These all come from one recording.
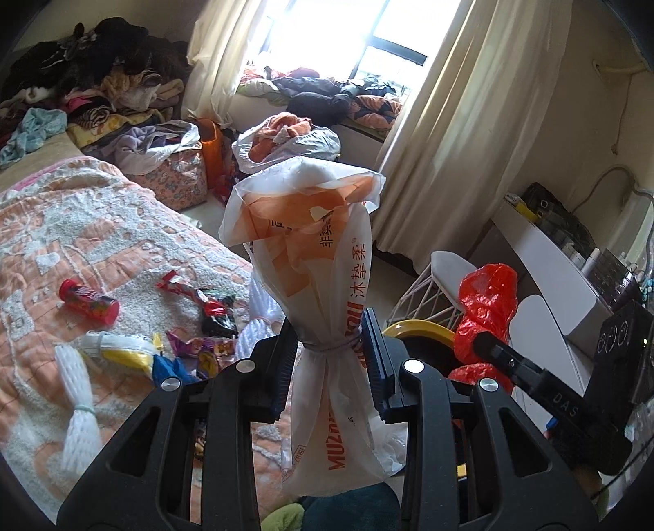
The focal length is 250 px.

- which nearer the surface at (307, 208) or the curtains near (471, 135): the surface at (307, 208)
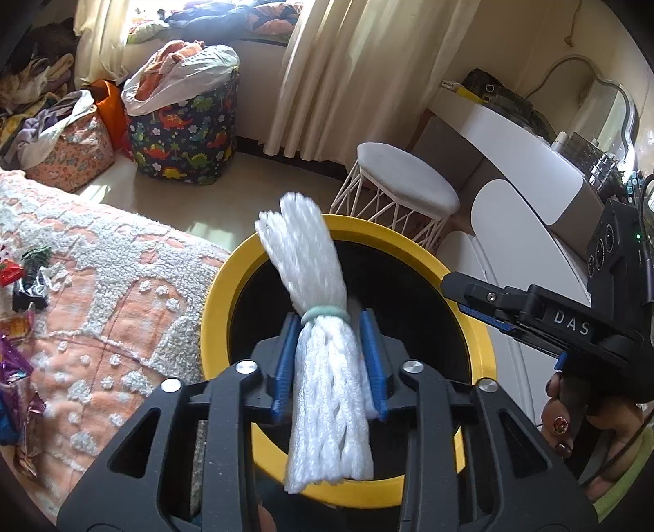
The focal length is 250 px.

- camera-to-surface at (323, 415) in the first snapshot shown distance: 92 millimeters
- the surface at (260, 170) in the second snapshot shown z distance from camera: 1196 millimeters
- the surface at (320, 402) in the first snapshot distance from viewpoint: 94 millimeters
